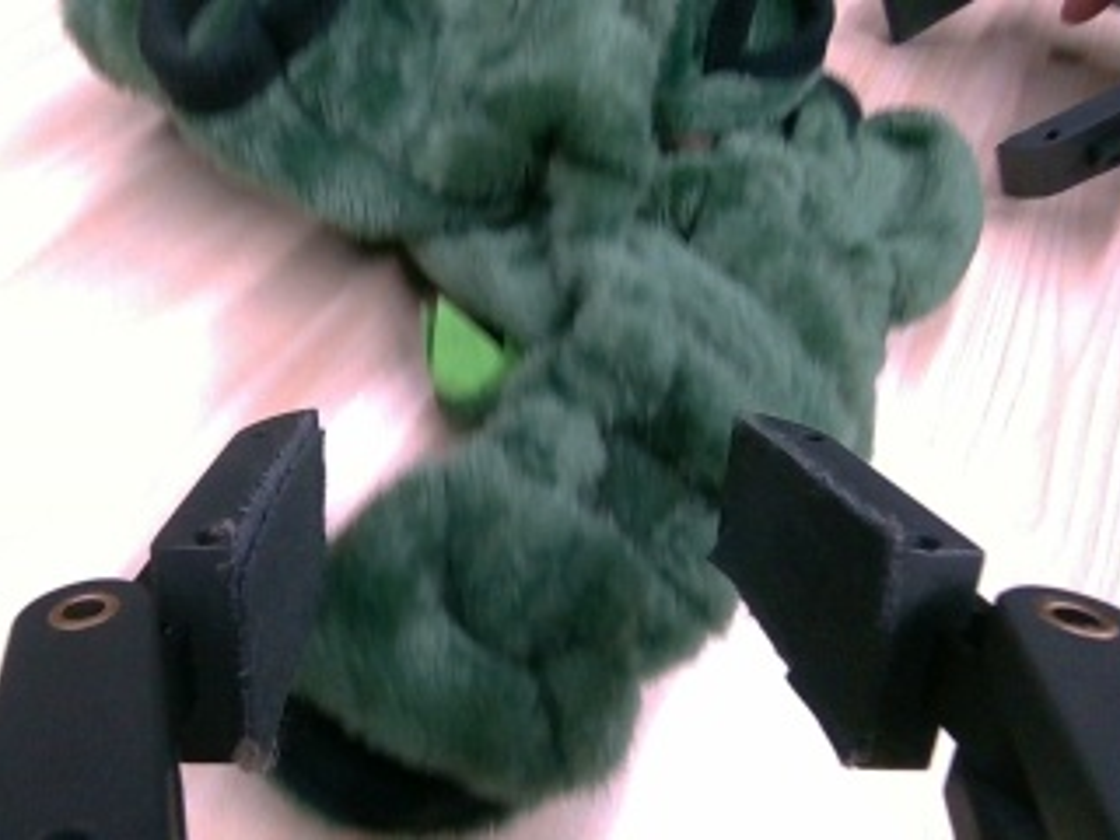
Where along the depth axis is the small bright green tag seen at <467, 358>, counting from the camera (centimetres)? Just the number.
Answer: 15.7
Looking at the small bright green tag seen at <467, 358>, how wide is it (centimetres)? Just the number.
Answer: 1.6
